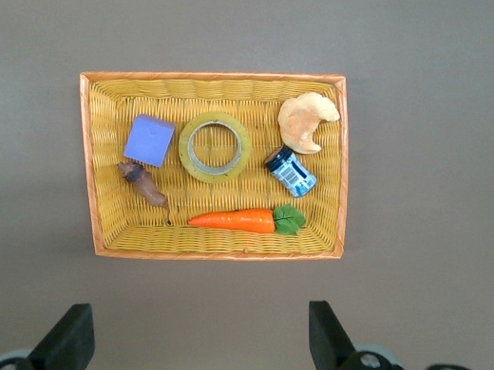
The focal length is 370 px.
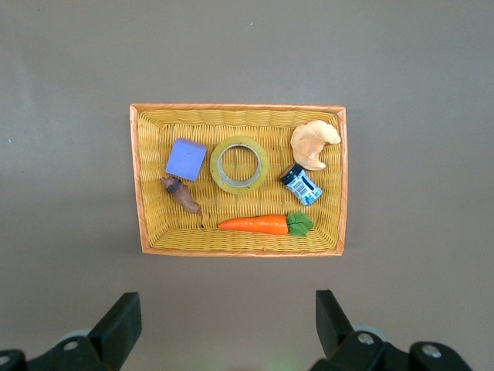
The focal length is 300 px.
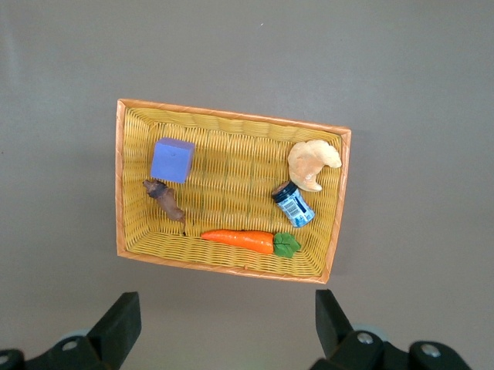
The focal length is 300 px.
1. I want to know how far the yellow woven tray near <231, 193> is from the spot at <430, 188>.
0.384 m
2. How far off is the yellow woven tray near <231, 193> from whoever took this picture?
0.580 m
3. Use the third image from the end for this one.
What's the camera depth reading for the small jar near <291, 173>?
0.584 m
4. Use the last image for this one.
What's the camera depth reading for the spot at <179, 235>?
0.594 m
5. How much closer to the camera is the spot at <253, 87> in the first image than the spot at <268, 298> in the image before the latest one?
0.103 m
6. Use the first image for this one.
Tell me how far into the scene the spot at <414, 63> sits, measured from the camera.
0.610 m
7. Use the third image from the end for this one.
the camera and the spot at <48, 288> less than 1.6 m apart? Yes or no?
yes
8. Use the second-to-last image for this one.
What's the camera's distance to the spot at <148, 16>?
0.576 m
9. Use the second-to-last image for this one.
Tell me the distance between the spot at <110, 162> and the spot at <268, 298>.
0.447 m
